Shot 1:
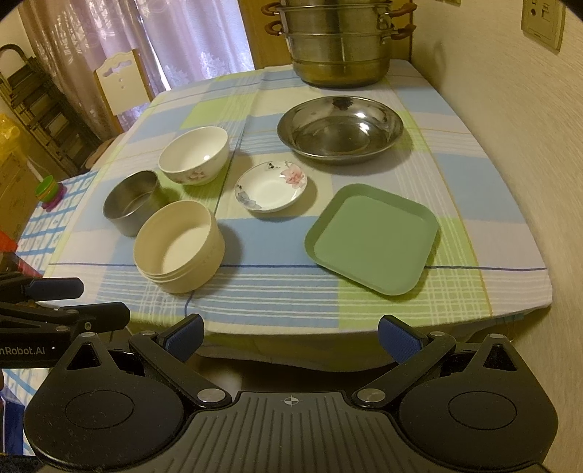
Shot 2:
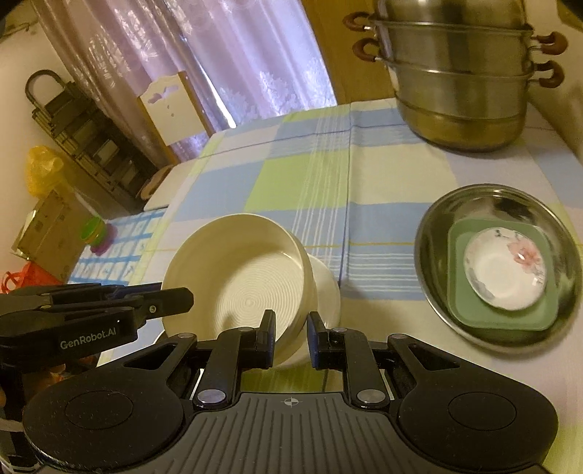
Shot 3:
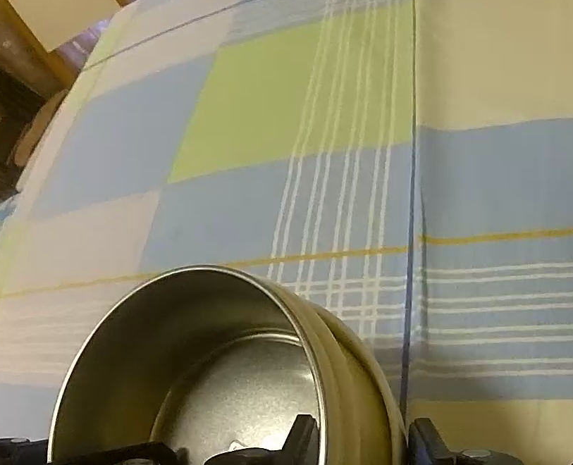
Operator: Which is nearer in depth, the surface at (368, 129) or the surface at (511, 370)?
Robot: The surface at (511, 370).
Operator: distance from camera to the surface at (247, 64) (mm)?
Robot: ~408 millimetres.
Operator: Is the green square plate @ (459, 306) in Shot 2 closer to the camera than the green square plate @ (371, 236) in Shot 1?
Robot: Yep.
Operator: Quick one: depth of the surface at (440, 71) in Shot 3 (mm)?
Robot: ~304 millimetres.
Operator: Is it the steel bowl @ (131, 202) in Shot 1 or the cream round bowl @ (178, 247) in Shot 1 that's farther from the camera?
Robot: The steel bowl.
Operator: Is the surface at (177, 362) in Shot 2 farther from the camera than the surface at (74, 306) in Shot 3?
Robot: Nope.
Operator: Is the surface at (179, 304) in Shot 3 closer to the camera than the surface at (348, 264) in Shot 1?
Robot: Yep.
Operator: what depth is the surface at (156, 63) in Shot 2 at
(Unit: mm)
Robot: ~1245 millimetres.
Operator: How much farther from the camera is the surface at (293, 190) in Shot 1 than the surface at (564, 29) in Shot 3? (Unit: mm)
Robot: 103 millimetres.
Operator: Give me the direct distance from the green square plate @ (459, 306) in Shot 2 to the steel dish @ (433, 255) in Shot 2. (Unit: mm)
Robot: ~63 millimetres.
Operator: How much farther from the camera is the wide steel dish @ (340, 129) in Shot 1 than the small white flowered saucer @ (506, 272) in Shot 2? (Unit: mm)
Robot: 220 millimetres.
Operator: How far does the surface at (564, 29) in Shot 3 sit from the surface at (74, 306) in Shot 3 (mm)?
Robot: ~373 millimetres.
